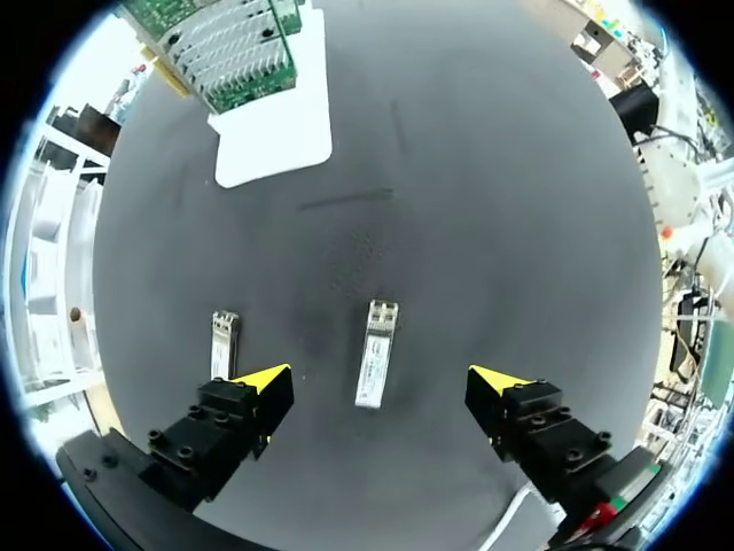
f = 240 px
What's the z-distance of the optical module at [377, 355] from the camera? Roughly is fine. Close to 12 centimetres.
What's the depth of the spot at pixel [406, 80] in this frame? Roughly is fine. It's roughly 13 centimetres from the lens.
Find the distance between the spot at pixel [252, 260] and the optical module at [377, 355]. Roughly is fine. Close to 9 centimetres.
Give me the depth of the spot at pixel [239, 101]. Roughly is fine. 9 centimetres or so.
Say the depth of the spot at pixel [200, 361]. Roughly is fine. 12 centimetres, roughly.
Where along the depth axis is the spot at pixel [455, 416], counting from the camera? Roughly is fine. The depth is 13 centimetres.
